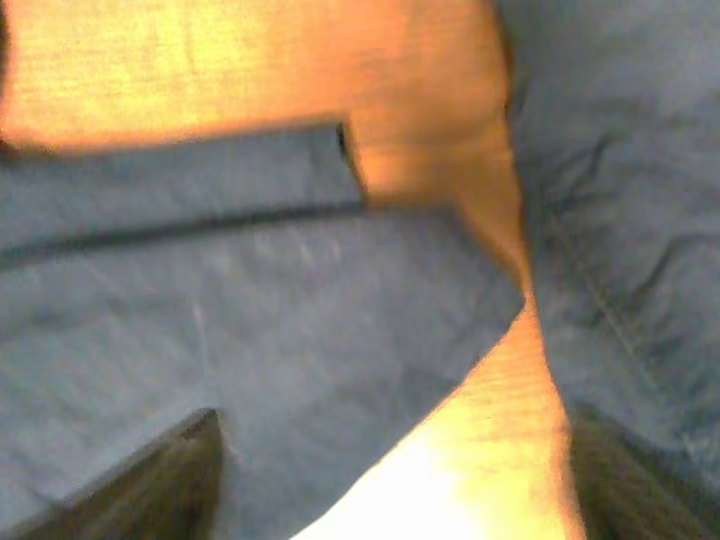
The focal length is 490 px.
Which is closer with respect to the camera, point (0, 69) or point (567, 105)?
point (567, 105)

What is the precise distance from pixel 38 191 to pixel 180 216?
83 millimetres

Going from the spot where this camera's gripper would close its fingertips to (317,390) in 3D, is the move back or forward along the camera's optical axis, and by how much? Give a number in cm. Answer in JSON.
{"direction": "forward", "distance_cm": 18.0}

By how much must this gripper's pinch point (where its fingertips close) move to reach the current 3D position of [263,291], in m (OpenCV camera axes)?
(-0.061, -0.022, 0.189)

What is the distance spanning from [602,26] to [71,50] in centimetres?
30.4

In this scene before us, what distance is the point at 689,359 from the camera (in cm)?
24.2

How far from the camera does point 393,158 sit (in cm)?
28.9

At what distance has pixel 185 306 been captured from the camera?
284 mm

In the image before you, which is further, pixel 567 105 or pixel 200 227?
pixel 200 227

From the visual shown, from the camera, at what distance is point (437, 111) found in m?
0.290

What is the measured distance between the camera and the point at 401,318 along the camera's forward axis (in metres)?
0.276

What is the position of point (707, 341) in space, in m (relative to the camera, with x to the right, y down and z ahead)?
(0.181, 0.037, 0.240)

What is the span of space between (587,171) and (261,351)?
206 millimetres

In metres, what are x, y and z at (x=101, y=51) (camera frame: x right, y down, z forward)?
(-0.153, -0.130, 0.297)

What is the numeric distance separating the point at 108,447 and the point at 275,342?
0.108m

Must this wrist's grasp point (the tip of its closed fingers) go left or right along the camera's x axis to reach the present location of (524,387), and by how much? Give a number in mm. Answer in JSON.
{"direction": "right", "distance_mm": 89}

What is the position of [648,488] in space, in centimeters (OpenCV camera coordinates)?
(4.0, 3.0, 6.4)

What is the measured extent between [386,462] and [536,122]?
20.9cm

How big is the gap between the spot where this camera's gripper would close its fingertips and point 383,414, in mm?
186

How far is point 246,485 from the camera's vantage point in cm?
26.8

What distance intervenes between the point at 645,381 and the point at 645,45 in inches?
6.98

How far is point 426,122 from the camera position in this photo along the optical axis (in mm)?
290

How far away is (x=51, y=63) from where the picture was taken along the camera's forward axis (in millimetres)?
297

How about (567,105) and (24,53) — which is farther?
(24,53)

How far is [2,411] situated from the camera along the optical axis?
281mm
